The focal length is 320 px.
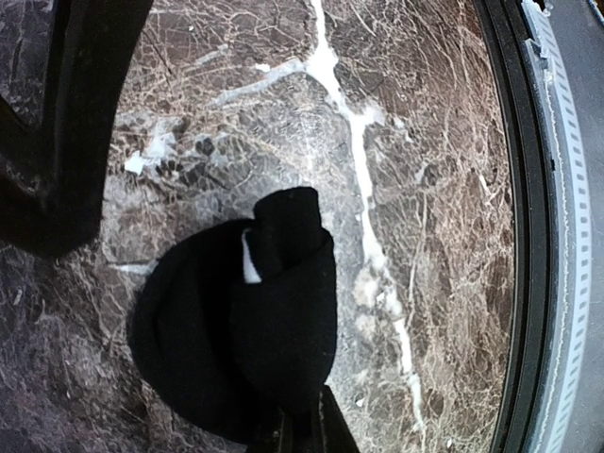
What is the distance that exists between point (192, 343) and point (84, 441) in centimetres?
5.8

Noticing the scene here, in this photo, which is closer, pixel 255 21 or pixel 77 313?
pixel 77 313

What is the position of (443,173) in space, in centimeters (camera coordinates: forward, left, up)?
(12.9, -6.5, 2.4)

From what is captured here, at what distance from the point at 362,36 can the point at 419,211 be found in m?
0.078

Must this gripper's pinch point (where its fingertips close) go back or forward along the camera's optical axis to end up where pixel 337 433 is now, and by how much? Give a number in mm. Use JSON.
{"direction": "back", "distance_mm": 26}

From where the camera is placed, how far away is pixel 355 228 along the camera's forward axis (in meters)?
0.113

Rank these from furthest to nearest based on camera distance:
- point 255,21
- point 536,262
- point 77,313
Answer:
point 536,262 → point 255,21 → point 77,313

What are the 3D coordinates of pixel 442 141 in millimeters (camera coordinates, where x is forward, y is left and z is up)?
(130, -66, 39)

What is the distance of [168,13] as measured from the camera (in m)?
0.093

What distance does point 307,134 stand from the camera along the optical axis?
108 millimetres

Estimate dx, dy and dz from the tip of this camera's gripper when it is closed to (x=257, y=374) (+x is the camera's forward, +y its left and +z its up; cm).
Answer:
(-1.6, 1.2, 1.7)

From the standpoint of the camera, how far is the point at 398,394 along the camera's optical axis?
11.7 cm

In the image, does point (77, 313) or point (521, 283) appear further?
point (521, 283)

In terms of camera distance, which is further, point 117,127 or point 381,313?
point 381,313

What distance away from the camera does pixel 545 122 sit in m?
0.169

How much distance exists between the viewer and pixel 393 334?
0.117 metres

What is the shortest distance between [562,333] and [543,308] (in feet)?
0.109

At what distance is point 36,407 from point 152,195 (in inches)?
3.29

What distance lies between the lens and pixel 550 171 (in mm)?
166

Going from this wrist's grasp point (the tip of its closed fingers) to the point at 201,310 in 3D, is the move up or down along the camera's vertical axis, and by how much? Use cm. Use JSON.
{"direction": "up", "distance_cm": 3.1}

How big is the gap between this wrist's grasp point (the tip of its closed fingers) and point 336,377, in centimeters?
2.0

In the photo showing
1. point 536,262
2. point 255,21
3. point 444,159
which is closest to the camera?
point 255,21

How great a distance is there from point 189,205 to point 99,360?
0.057m

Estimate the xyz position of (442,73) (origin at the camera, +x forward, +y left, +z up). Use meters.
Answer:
(0.135, -0.072, 0.076)

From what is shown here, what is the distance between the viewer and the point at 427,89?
5.12 inches

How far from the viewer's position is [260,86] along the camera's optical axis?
4.08 inches

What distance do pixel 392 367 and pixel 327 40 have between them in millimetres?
132
